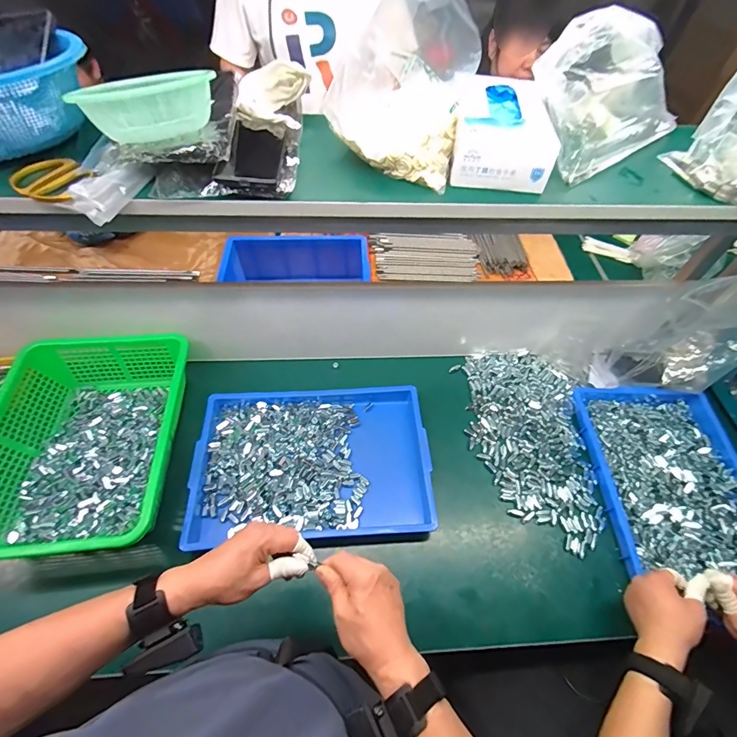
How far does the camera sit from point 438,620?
60.6cm

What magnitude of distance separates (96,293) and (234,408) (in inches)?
12.74

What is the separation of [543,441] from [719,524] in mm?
316

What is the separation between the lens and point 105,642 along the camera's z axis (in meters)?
0.378

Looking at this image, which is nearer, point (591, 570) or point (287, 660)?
point (287, 660)

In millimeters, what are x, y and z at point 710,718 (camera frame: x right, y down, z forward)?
(533, 546, 572)

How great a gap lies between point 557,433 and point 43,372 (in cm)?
104.6

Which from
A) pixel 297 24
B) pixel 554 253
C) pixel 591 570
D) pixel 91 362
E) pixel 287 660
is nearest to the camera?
pixel 287 660

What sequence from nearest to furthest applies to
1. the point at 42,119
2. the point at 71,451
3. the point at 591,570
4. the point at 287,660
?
the point at 287,660 → the point at 42,119 → the point at 591,570 → the point at 71,451

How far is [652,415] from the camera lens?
2.569ft

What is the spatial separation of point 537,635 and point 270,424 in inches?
22.90

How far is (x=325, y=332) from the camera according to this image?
2.729 ft

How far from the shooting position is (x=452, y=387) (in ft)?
2.773

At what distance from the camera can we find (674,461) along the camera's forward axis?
72.9cm

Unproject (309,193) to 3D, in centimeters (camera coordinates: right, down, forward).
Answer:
(-7.5, -22.4, 48.6)

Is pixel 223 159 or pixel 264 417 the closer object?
pixel 223 159

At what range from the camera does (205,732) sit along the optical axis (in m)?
0.284

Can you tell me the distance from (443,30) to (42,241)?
1.158m

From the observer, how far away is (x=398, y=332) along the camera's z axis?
32.86 inches

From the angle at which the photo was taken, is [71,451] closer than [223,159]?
No

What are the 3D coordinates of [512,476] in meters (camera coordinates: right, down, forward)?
(0.282, 0.211, 0.730)

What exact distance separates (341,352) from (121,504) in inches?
19.29

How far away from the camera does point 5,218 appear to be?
1.585ft
